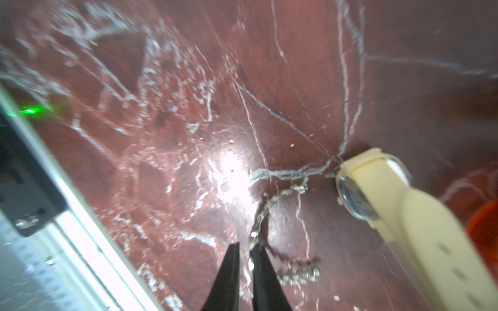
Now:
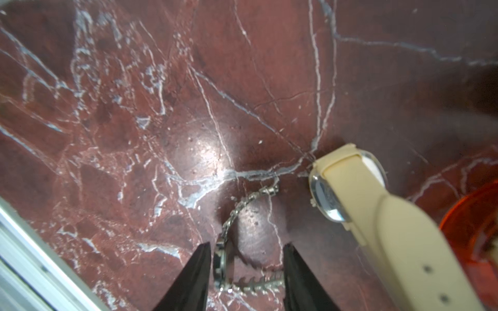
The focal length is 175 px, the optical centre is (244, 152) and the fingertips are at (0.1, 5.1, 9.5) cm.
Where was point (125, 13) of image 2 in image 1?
[185, 40]
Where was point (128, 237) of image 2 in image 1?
[172, 225]
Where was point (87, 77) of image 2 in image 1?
[150, 90]
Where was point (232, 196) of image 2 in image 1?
[264, 193]
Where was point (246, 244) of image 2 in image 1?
[275, 237]
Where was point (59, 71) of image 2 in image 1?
[129, 86]
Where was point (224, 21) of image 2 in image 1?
[265, 44]
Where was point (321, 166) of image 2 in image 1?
[348, 167]
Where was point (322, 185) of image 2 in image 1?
[349, 185]
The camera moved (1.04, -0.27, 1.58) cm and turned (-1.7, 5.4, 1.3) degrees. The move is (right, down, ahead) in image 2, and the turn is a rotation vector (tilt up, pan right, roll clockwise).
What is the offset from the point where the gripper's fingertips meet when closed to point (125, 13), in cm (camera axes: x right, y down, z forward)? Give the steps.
Match in image 1: (185, 40)
Lens distortion: small
Corrected for the turn = (185, 40) rotated by (1.7, -5.4, -1.3) degrees = (162, 30)
Parallax in x = 162 - 125 = 37 px
Pixels from centre = 162 - 244 = -82 px
Depth = (focal length * move right - pixels from centre * move ahead) / parallax = (175 * 1.04 - (-82) * 1.58) / 37 = (182 - (-129.56)) / 37 = 311.56 / 37 = 8.4 cm
Right of the camera ~ -5.7 cm
Down from the camera ~ -6.3 cm
Offset = (right, down, depth) - fingertips = (-5.7, -6.3, 8.4) - (0.1, 5.1, 9.5) = (-5.8, -11.4, -1.1) cm
Would closing now pinch that exact spot? no
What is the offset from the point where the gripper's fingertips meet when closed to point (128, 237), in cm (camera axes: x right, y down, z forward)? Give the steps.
Match in image 1: (172, 225)
Lens distortion: small
Corrected for the turn = (172, 225) rotated by (1.7, -5.4, -1.3) degrees = (155, 224)
Parallax in x = 155 - 128 = 27 px
Pixels from centre = 155 - 244 = -89 px
Depth = (focal length * move right - pixels from centre * move ahead) / parallax = (175 * 1.04 - (-89) * 1.58) / 27 = (182 - (-140.62)) / 27 = 322.62 / 27 = 11.9 cm
Right of the camera ~ -7.8 cm
Down from the camera ~ 5.4 cm
Offset = (right, down, depth) - fingertips = (-7.8, 5.4, 11.9) - (0.1, 5.1, 9.5) = (-7.9, 0.3, 2.4) cm
Would closing now pinch that exact spot? no
